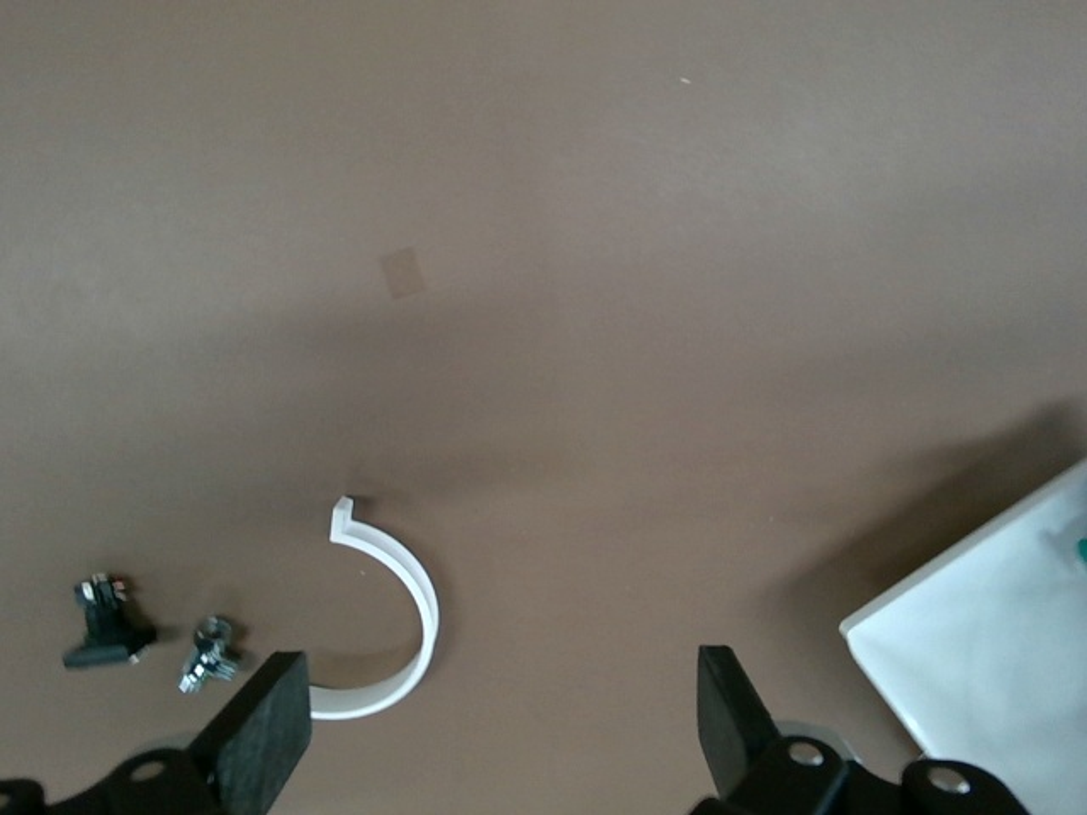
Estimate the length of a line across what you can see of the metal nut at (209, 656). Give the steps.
True size ≈ 3.3 cm
Opposite edges: (193, 651), (236, 666)
Size in the image = √((236 - 193)² + (666 - 651)²) = 46 px
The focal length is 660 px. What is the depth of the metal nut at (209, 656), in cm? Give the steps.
Distance from the camera = focal length × true size / size in the image = 660 × 3.3 / 46 = 47.3 cm
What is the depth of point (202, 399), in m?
0.455
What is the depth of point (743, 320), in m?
0.443
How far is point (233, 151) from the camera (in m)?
0.412
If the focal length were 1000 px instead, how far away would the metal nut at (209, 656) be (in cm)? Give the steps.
Distance from the camera = focal length × true size / size in the image = 1000 × 3.3 / 46 = 71.7 cm
